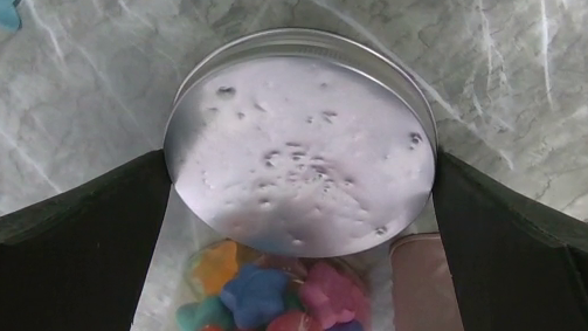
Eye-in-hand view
Would you say the metal lid seen at (301, 143) is less than 5 cm from the gripper's fingertips? (Y/N)
Y
